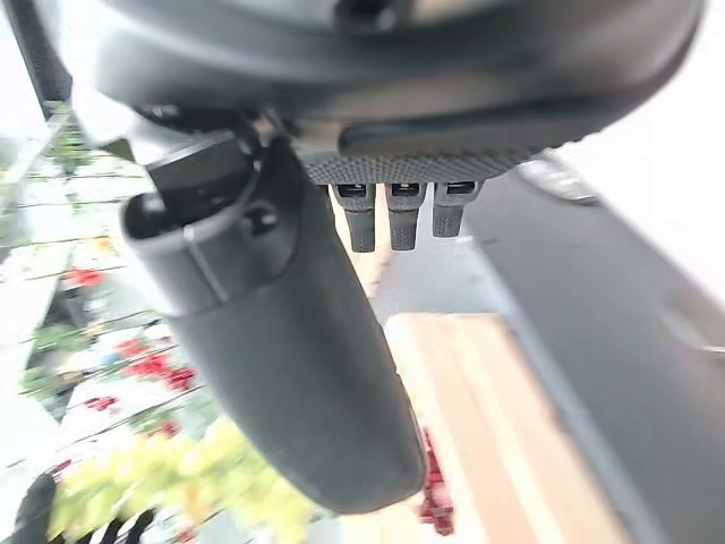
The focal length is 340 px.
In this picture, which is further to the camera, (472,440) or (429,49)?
(472,440)

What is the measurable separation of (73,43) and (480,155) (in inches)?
2.63

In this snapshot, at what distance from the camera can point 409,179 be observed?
3.35 inches

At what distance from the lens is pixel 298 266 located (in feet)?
0.20

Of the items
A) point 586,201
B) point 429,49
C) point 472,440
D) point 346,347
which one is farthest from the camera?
point 586,201

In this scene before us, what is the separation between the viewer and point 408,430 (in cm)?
8.7

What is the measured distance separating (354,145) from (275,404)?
5.2cm

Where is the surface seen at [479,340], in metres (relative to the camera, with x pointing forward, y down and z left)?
(0.393, 0.068, -0.138)

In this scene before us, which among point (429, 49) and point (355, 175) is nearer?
point (429, 49)

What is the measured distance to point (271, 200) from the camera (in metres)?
0.06

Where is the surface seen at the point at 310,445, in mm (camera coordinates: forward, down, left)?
(74, 36, 11)

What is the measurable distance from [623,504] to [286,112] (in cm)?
38.5

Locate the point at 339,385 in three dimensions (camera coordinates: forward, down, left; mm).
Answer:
(70, 22, 5)

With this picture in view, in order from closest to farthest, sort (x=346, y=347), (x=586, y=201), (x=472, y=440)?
(x=346, y=347) < (x=472, y=440) < (x=586, y=201)

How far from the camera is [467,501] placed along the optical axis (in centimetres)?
27.7

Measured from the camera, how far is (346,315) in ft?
0.23

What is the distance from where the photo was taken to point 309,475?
3.04 inches

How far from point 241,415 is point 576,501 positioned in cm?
34.5

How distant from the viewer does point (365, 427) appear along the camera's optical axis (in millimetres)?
78

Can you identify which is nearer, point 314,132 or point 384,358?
point 314,132

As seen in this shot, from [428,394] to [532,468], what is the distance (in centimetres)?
10.9

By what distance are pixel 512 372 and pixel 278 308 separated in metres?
0.37

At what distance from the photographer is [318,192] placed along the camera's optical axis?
0.06 m
